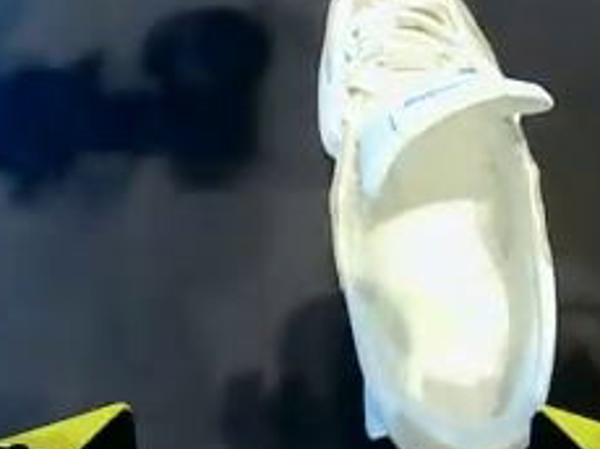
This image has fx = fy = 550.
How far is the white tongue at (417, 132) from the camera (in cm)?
17.7
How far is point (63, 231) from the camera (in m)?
0.34
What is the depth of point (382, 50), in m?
0.25
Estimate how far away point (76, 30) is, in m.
0.39
